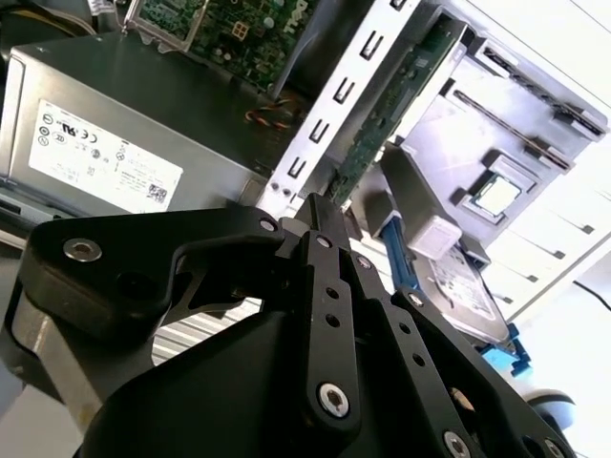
Estimate depth: the ram seen at x=382, y=125. Give it in inches.
=> About 11.4 inches from the camera.
Estimate the camera's range to point x=557, y=338. Give it in inches.
=> About 68.1 inches.
please estimate depth for point x=412, y=21
Give it in inches.
=> Looks like 11.8 inches.
Check: point x=359, y=170 nearer than 6.3 inches to camera?
=> no
